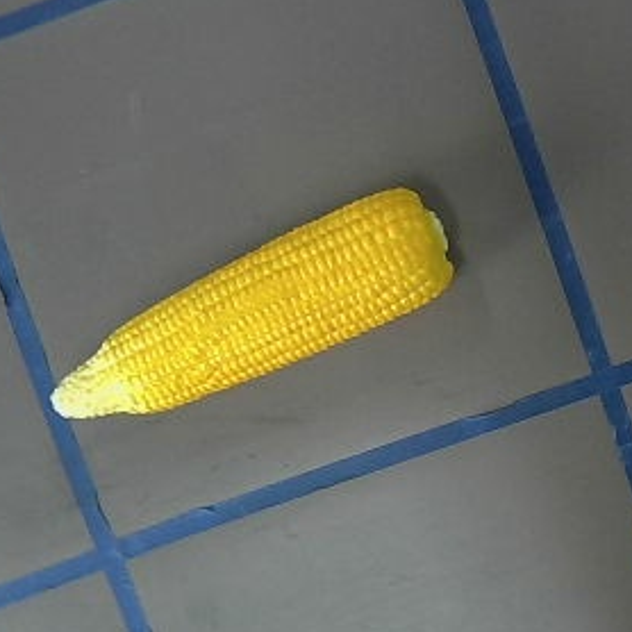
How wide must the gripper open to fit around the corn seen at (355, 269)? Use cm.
about 4.7 centimeters
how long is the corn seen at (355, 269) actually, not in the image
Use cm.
about 18.3 centimeters
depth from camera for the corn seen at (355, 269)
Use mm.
about 426 millimeters
